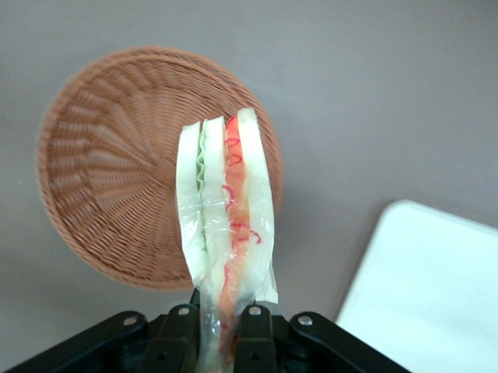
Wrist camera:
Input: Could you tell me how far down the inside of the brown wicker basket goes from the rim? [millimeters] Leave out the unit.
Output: 46
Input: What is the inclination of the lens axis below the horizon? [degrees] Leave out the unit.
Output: 79
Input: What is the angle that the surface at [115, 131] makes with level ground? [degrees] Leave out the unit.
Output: 1
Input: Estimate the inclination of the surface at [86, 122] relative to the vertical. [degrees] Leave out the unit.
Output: 35
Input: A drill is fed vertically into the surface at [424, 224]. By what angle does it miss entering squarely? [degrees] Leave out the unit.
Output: 0
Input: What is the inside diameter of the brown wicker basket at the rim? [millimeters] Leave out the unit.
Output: 266
